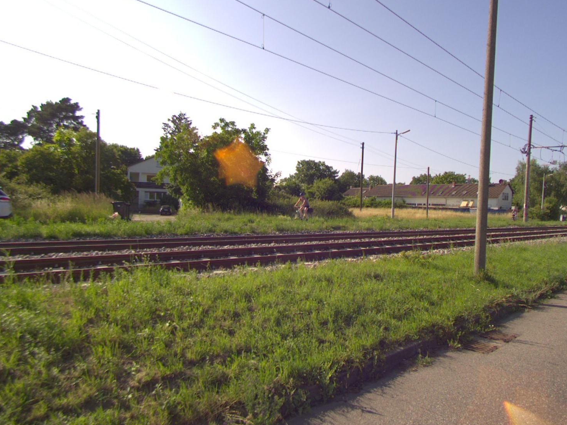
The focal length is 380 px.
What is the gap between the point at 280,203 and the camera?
36.2 metres

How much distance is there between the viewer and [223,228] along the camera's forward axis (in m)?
13.0

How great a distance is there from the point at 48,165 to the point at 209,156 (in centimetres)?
1311

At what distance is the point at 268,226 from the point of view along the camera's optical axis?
14.7m

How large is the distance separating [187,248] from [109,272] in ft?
10.4

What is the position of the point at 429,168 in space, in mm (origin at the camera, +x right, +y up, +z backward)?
(18726, 5477, -48917)

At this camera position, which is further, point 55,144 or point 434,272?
point 55,144

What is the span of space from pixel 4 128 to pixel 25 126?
134 inches

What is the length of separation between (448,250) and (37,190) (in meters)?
26.5

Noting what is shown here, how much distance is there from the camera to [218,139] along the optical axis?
3253 centimetres

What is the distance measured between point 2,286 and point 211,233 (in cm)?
800

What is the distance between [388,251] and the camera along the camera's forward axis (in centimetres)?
965

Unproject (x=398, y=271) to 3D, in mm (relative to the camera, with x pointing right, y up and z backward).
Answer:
(1958, -967, -6484)

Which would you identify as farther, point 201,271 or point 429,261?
point 429,261

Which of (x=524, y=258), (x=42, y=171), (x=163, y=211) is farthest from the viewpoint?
(x=163, y=211)

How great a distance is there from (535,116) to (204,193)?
3285 cm

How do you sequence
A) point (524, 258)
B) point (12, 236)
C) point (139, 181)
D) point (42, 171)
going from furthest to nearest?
point (139, 181) > point (42, 171) > point (524, 258) > point (12, 236)

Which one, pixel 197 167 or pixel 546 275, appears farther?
pixel 197 167

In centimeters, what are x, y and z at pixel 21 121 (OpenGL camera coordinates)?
(-5011, 1684, -7459)

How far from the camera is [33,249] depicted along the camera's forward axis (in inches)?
284

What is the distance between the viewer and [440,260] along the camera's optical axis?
8.04 metres

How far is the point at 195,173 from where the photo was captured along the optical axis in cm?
3264

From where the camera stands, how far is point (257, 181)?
33.7 metres
